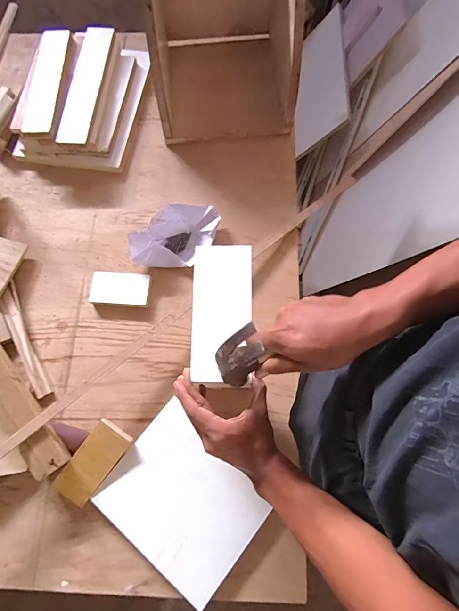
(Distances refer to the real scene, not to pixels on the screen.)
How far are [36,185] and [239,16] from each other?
608mm

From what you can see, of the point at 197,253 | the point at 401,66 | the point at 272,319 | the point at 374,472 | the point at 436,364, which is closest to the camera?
the point at 436,364

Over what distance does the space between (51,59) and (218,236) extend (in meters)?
0.531

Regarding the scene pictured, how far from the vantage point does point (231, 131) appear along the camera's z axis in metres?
0.791

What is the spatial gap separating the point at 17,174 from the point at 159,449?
2.229 ft

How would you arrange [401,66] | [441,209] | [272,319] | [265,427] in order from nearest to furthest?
1. [265,427]
2. [272,319]
3. [401,66]
4. [441,209]

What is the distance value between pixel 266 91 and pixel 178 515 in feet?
2.953

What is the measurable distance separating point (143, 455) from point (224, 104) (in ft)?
2.430

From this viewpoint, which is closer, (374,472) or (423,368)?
(423,368)

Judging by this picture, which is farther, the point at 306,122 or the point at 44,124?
the point at 306,122

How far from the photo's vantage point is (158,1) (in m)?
0.775

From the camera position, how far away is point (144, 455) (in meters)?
0.598

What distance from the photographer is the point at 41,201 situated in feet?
2.528

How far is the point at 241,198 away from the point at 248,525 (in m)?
0.597

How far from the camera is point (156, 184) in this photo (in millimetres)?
770

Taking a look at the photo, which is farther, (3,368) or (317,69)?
(317,69)

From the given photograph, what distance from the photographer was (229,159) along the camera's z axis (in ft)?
2.510

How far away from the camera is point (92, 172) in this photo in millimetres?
782

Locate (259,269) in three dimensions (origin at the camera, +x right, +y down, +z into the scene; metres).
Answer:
(0.060, -0.072, 0.703)

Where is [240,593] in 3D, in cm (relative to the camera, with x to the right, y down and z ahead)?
(1.7, 43.1, 52.9)

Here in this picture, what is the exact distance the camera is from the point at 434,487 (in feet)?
0.984

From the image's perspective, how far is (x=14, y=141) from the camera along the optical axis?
0.794 meters

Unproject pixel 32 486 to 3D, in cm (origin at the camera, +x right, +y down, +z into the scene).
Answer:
(-33.5, 30.8, 60.0)
